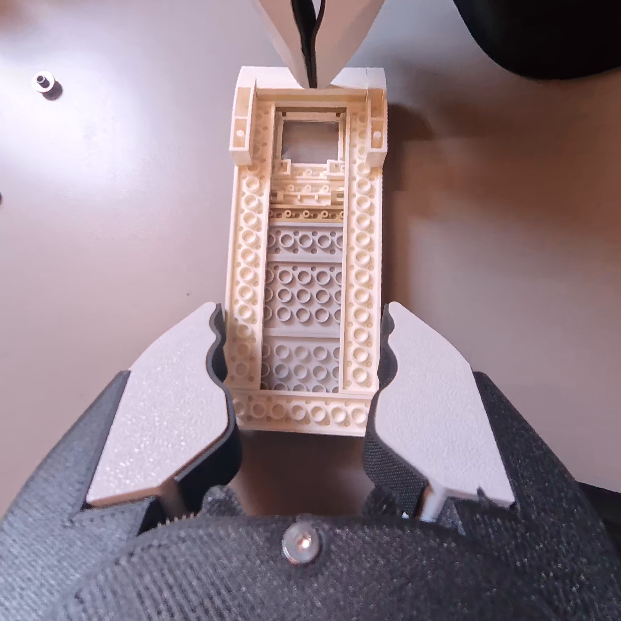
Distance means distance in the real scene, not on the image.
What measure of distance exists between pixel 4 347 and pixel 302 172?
163 mm

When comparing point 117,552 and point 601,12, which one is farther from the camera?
point 601,12

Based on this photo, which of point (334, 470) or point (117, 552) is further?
point (334, 470)

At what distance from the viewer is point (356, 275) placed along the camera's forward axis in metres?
0.136

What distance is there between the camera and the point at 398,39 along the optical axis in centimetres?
16.6

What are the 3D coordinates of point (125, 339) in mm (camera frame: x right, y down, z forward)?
(-87, 14, 146)

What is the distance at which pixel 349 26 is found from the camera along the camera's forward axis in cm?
11.3

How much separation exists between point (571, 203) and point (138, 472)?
0.198 meters

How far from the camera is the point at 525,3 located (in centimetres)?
14.9

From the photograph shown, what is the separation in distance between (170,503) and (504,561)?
0.197 ft

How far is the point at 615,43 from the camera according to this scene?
151 mm

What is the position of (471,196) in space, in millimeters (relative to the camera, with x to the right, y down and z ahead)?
(75, -53, 154)

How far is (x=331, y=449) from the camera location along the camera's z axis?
0.138 m

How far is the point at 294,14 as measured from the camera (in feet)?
0.367

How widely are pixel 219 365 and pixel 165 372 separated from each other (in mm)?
18

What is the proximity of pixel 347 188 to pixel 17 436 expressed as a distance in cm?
18.7

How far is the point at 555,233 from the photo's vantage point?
0.151 meters

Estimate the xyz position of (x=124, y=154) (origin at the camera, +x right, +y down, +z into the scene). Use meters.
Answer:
(-0.093, -0.077, 0.160)

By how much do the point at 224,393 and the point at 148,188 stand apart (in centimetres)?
12.5

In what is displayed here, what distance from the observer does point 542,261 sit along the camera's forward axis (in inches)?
5.87
